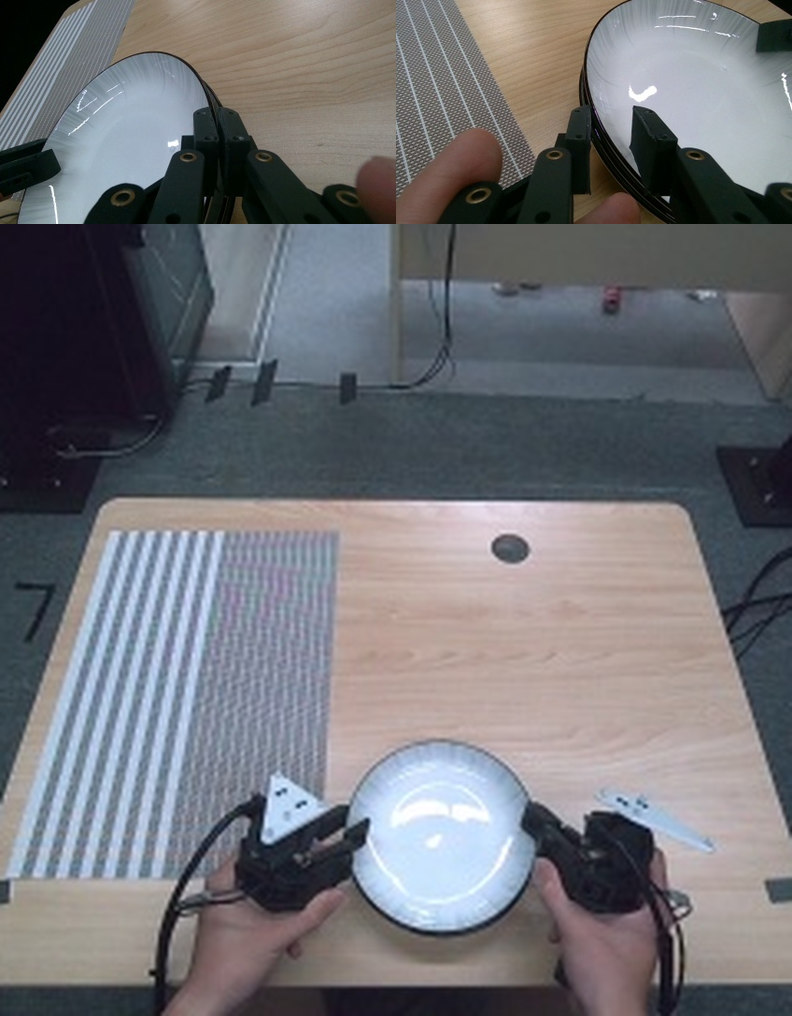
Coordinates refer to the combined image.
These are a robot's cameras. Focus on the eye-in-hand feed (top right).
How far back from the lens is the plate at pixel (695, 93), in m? The plate at pixel (695, 93) sits about 0.165 m away.
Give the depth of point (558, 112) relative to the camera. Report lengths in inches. Point (558, 112) sits about 6.0 in away.
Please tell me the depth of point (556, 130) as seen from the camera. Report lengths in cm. Looks like 14.4 cm.
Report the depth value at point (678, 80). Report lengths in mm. About 166 mm from the camera.
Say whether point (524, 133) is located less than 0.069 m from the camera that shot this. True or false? False.
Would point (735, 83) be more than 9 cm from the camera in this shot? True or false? True.
